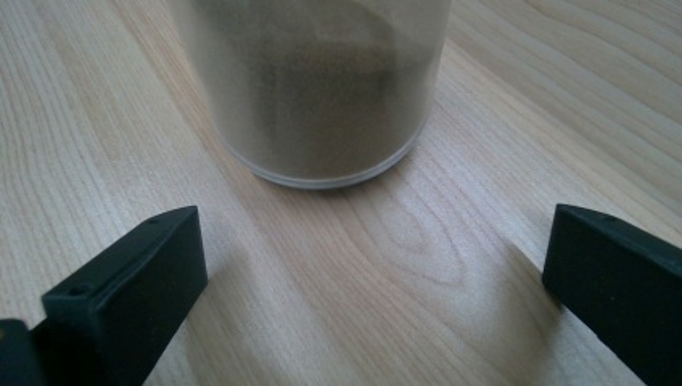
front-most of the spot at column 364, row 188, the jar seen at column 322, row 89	The jar seen at column 322, row 89.
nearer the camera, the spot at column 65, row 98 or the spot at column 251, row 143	The spot at column 251, row 143.
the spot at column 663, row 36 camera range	0.182m.
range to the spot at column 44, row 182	0.148m.
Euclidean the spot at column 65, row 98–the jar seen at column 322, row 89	0.150m.
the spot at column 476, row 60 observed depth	0.176m.
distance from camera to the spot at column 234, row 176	0.148m.
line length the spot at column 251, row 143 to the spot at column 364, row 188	0.049m.
